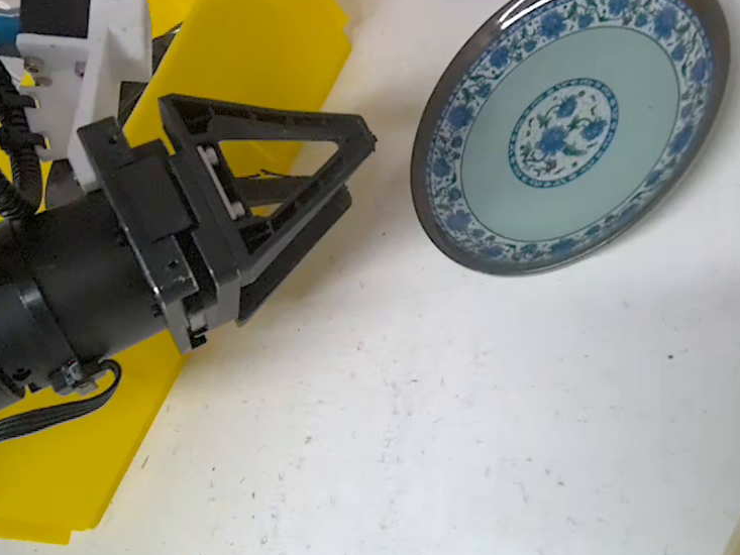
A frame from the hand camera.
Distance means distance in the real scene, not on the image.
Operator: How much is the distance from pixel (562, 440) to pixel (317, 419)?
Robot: About 135 millimeters.
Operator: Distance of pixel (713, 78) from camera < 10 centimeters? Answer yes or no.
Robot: No.
